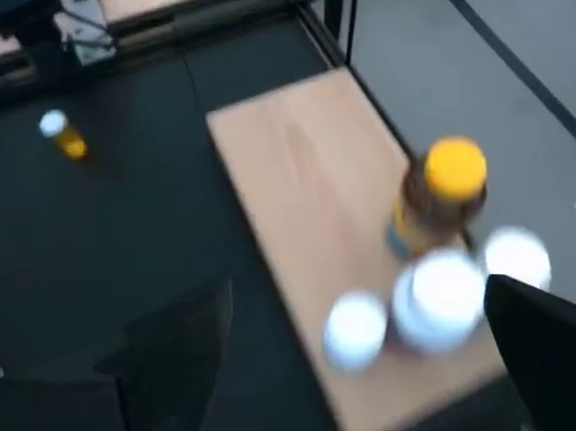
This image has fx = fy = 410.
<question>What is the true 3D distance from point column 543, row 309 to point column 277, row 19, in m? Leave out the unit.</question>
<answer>0.668</answer>
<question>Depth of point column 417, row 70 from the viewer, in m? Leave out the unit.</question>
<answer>1.726</answer>
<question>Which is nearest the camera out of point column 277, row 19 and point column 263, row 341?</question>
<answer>point column 263, row 341</answer>
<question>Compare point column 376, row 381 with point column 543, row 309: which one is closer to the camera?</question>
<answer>point column 543, row 309</answer>
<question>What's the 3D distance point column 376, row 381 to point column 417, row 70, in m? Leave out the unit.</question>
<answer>1.635</answer>
